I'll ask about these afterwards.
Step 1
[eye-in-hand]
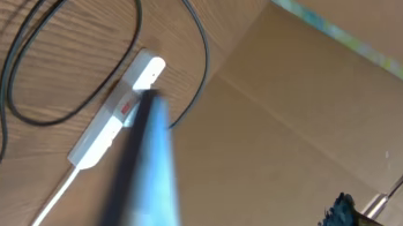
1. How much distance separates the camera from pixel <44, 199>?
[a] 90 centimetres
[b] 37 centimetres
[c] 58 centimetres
c
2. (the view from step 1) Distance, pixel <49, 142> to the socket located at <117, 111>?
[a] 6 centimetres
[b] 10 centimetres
b
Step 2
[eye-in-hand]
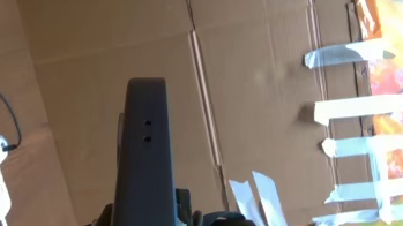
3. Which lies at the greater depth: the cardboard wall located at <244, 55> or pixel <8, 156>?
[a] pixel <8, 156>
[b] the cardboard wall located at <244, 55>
b
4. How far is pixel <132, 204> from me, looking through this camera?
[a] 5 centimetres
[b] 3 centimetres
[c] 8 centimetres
c
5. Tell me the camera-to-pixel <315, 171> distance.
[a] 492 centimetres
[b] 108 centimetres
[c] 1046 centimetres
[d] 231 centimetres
b
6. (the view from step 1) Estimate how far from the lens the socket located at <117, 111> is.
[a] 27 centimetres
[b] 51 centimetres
b
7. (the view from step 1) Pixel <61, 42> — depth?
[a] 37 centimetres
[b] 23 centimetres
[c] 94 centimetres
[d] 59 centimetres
a
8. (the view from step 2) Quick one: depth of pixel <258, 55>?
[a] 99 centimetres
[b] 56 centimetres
a
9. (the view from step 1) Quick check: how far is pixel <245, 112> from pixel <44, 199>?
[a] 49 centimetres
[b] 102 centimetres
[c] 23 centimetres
a
